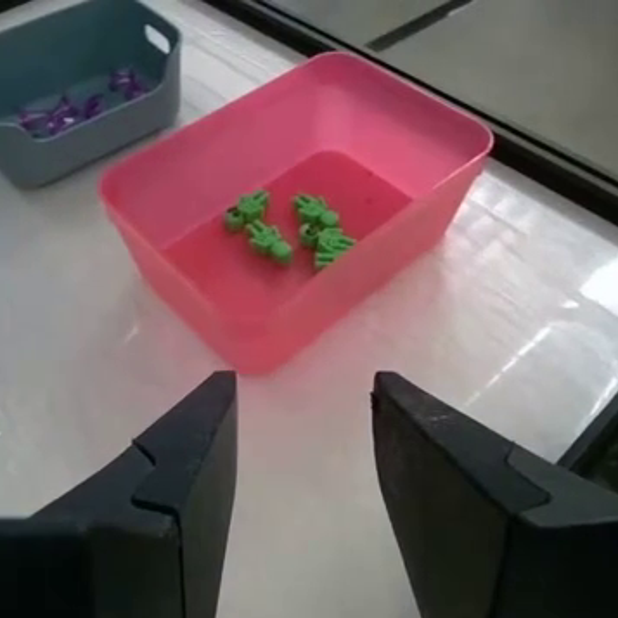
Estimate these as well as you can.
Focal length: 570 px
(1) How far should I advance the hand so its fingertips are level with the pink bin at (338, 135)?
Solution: 305 mm
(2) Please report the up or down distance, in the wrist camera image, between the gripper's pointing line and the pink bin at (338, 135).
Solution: up 30 mm
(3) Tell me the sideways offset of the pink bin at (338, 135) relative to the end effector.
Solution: right 40 mm
